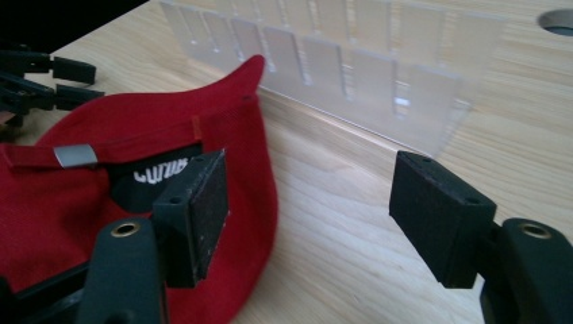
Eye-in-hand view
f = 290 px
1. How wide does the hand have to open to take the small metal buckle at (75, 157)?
15mm
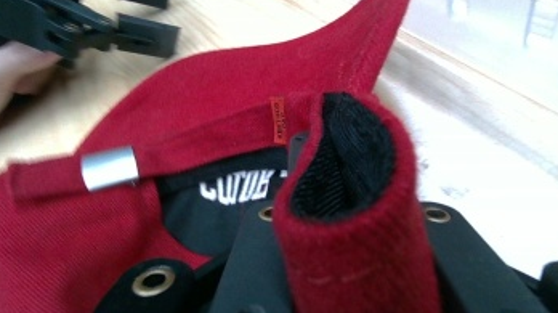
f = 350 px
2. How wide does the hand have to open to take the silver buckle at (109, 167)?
25mm
